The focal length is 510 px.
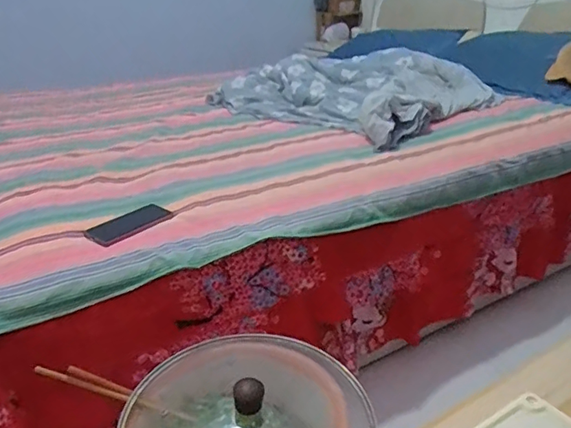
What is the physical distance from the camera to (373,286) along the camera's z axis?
1182 mm

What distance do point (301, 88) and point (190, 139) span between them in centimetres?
46.1

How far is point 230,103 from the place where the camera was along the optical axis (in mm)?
1790

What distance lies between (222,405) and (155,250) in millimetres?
316

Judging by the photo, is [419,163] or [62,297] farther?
[419,163]

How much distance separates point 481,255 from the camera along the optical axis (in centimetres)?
137.1

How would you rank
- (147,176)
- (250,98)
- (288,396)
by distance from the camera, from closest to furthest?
(288,396) < (147,176) < (250,98)

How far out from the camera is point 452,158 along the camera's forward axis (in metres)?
1.274

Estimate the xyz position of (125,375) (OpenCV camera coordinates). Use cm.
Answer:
(-28.9, 29.1, 91.7)

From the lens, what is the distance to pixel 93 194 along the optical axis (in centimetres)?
116.8

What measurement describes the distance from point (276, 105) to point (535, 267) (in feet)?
3.186

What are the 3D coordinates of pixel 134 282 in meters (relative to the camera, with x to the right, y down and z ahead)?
(-0.261, 0.120, 0.884)

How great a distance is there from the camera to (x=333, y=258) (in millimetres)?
1095

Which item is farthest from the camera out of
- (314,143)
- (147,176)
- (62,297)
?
(314,143)

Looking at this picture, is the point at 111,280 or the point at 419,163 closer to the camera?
the point at 111,280

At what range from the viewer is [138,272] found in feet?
2.917

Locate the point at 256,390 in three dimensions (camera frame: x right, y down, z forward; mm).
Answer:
(-36, 223, 644)

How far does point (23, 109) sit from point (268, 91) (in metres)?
0.912

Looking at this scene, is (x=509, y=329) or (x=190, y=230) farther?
(x=509, y=329)

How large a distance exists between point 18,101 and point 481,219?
66.50 inches

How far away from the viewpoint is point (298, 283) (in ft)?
3.511

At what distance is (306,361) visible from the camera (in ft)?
2.423

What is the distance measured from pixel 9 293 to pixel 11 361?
10.7 centimetres
